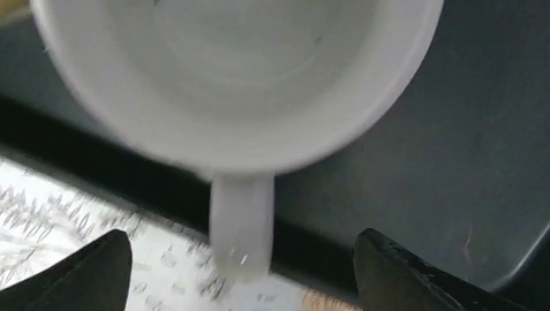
the spot at pixel 141,168 range from camera - 20.4 centimeters.
the spot at pixel 332,17 range from camera - 19.1 centimeters.
closer to camera (the spot at pixel 339,124 vs the spot at pixel 57,244) - The spot at pixel 339,124.
the spot at pixel 242,12 depth estimate - 18.9 centimeters.
spatial distance the spot at pixel 2,36 to the spot at pixel 242,12 - 9.5 centimeters.
closer: the spot at pixel 2,36 or the spot at pixel 248,297 - The spot at pixel 2,36.
straight-line distance the spot at pixel 141,168 to the spot at pixel 339,124 - 11.2 centimeters.
the spot at pixel 332,17 → the spot at pixel 248,297 length - 12.8 centimeters.
